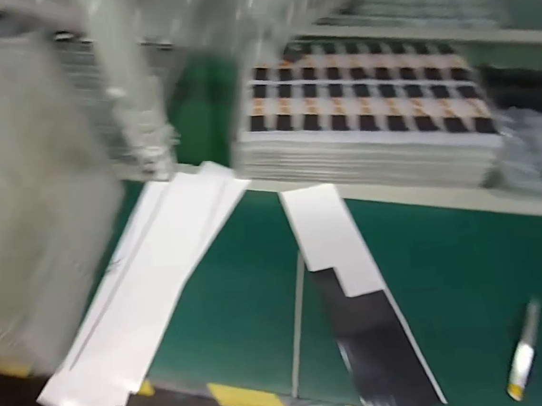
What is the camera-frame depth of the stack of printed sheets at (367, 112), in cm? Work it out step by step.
Opposite edges: (238, 112), (495, 118)
True size parallel to the image plane ≈ 41.1 cm
Size in the image = √((495 - 238)² + (118 - 112)²) = 257 px
Focal length ≈ 350 px
Distance = focal length × true size / size in the image = 350 × 41.1 / 257 = 56.0 cm
